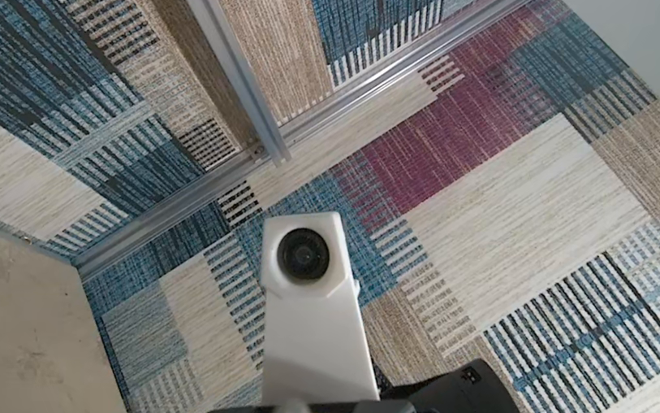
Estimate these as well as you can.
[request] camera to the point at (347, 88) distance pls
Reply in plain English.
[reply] The camera is 92.7 cm from the point at (347, 88).
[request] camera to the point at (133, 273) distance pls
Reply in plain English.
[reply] The camera is 92.6 cm from the point at (133, 273).
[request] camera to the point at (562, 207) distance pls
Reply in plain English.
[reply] The camera is 84.5 cm from the point at (562, 207).
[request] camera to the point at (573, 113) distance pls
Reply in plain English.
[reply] The camera is 88.8 cm from the point at (573, 113).
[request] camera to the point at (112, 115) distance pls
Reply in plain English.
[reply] The camera is 69.9 cm from the point at (112, 115).
